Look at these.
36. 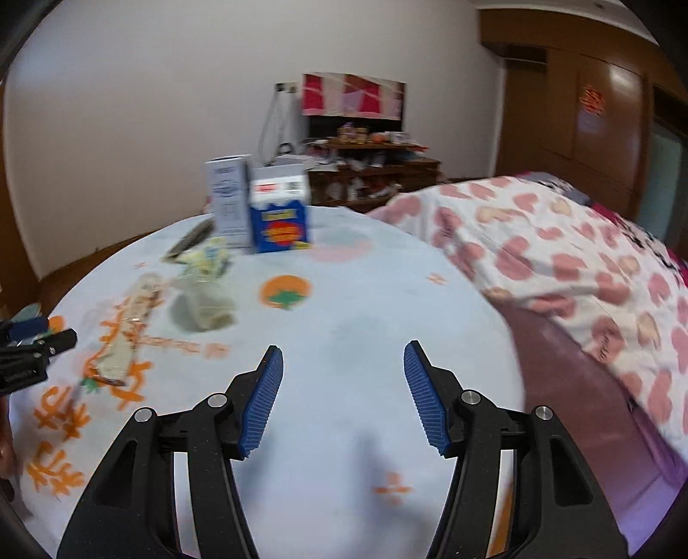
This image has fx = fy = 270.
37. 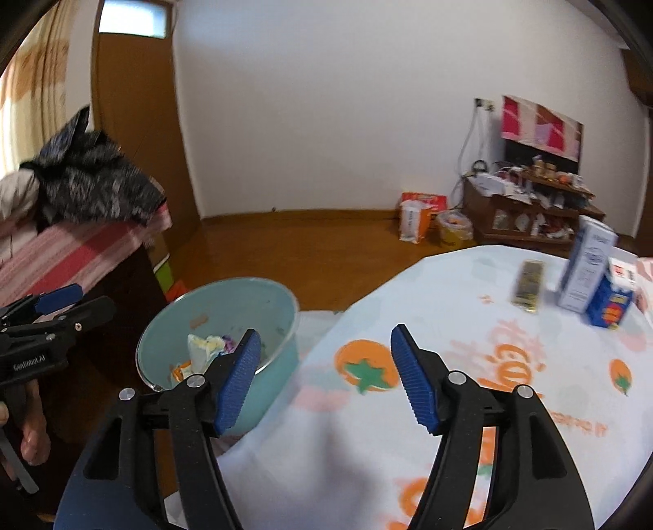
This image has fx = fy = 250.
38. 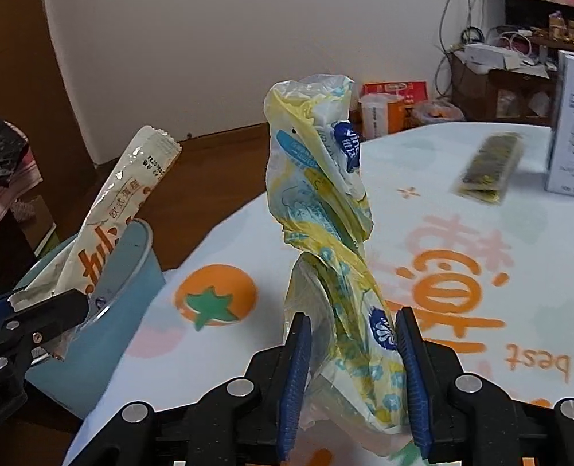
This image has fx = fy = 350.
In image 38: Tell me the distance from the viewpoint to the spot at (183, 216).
61.6 inches
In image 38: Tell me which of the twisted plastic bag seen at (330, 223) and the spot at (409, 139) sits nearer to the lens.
the twisted plastic bag seen at (330, 223)
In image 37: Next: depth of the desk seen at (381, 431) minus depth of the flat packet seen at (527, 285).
-4.2 inches
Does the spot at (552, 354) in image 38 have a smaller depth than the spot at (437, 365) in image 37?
no
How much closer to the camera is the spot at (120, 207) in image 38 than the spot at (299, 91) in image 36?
59.0 inches
